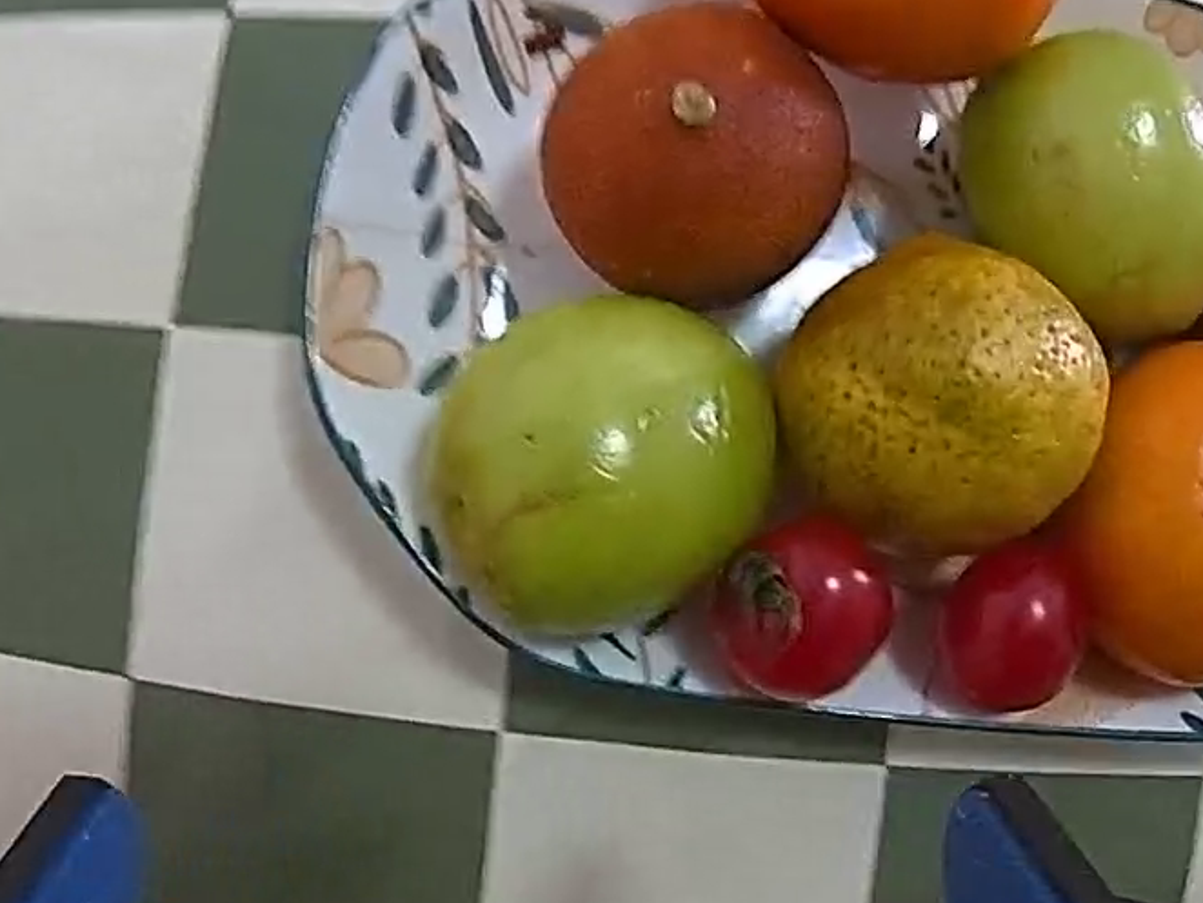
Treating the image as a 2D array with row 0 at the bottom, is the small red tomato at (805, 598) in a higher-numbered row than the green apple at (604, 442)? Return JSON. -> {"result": "no"}
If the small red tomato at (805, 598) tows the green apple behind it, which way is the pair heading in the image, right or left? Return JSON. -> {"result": "right"}
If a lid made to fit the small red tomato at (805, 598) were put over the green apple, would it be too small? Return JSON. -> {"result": "yes"}
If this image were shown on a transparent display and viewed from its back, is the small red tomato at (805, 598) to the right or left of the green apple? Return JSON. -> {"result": "left"}
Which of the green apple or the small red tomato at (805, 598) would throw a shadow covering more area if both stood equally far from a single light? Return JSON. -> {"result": "the green apple"}
